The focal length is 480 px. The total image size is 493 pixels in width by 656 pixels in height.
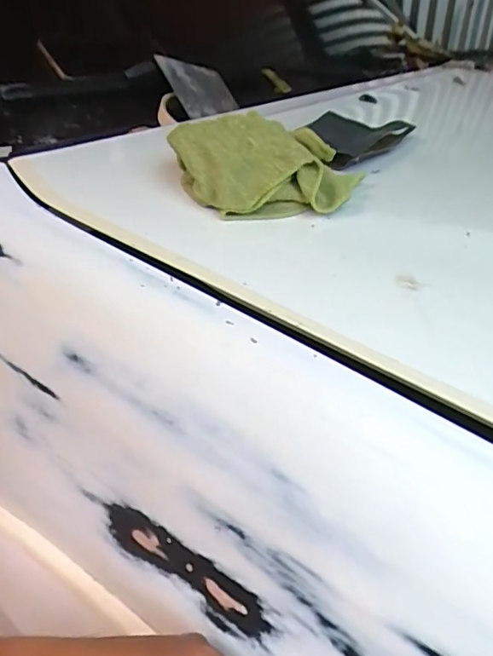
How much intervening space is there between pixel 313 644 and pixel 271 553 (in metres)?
0.054

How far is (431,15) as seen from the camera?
5.870 feet

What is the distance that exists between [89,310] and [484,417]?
26.0 cm

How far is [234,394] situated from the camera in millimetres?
294

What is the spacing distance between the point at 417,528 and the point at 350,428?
0.190 feet

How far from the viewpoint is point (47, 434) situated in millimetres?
382

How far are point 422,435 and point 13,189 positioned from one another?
0.394 meters

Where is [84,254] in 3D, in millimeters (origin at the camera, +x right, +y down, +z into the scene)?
(-123, -56, 368)

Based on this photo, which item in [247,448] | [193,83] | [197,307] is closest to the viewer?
[247,448]

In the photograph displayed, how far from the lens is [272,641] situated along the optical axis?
0.287 m

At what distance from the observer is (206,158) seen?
1.233 ft

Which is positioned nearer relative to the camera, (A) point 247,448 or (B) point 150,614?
(A) point 247,448

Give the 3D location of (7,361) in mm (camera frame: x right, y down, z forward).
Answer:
(-195, 27, 394)

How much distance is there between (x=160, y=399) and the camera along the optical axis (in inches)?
12.33

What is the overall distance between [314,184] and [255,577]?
0.897 ft

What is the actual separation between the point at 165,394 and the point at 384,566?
0.160 m

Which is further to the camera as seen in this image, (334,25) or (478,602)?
(334,25)

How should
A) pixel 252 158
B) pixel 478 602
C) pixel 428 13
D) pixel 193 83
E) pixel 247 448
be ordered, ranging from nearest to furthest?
1. pixel 478 602
2. pixel 247 448
3. pixel 252 158
4. pixel 193 83
5. pixel 428 13

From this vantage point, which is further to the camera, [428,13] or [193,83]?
[428,13]

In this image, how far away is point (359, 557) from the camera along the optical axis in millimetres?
251

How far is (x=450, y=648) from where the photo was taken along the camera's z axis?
231mm

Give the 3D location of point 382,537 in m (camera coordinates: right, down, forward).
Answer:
(0.069, 0.107, 0.247)

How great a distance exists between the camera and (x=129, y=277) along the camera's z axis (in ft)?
1.143
